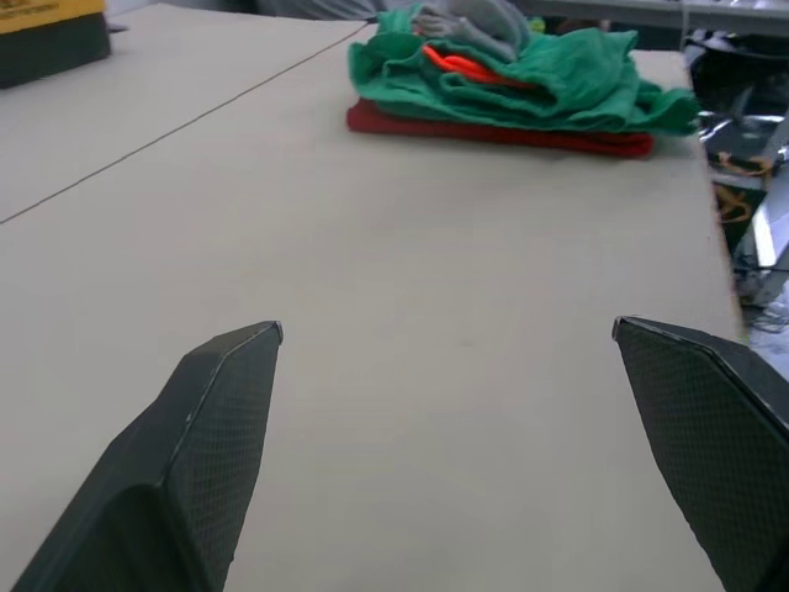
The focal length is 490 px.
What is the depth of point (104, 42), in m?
0.51
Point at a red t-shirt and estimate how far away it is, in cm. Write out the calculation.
Position in the image: (493, 130)
Edge pixels: (347, 114), (649, 150)
Size in pixels = sqrt((649 - 347)**2 + (150 - 114)**2) = 304 px
True size ~ 23.0 cm
Distance from the camera = focal length * true size / size in pixels = 490 * 23.0 / 304 = 37.1 cm
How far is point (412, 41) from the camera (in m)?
0.38
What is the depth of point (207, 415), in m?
0.06
